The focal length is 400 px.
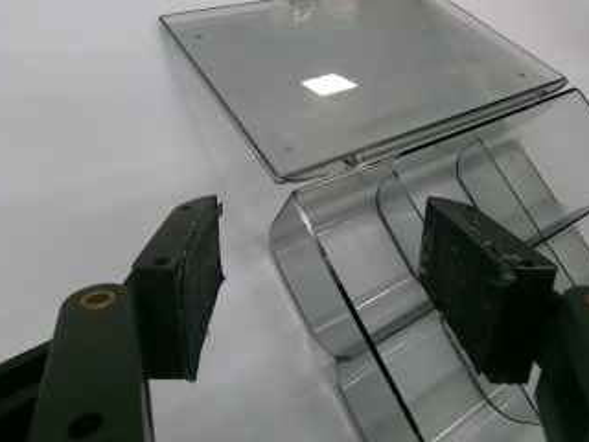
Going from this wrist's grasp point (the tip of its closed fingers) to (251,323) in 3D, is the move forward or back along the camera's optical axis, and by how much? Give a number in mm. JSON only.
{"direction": "forward", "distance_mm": 54}

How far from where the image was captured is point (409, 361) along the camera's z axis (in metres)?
0.179

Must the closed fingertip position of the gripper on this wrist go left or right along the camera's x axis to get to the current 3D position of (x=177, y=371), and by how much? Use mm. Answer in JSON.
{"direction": "left", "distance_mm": 29}

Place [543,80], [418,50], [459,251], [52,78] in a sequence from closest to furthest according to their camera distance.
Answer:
[459,251], [52,78], [543,80], [418,50]

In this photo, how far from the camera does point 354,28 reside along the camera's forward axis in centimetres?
24.8

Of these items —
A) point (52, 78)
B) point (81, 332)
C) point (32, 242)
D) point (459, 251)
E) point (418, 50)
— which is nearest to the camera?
point (81, 332)

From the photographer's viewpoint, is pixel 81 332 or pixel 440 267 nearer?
pixel 81 332

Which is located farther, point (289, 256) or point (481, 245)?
point (289, 256)

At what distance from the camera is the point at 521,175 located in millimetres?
243

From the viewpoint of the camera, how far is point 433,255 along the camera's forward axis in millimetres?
99

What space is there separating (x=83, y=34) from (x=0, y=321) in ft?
0.448

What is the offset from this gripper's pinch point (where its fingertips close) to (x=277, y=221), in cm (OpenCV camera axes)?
(-1.3, -0.2, 5.0)

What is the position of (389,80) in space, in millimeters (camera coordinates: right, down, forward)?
(56, -84, 240)

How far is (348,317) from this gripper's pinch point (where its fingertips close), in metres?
0.040

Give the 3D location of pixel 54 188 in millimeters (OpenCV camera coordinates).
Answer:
(-99, -13, 161)

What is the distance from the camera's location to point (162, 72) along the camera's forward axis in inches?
7.69

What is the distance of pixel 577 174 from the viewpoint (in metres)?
0.228

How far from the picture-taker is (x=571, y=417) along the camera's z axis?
0.063 metres

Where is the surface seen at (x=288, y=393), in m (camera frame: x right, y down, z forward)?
(-0.003, 0.069, 0.161)

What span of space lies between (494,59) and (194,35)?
0.612 ft

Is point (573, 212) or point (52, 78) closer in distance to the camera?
point (52, 78)

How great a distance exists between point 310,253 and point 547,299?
8.0 centimetres

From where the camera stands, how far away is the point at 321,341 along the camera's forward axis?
0.165 m

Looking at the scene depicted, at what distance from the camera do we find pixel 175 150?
0.183 meters

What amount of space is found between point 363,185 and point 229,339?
0.097m

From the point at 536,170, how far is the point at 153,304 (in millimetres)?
252

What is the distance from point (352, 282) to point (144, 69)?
0.144 m
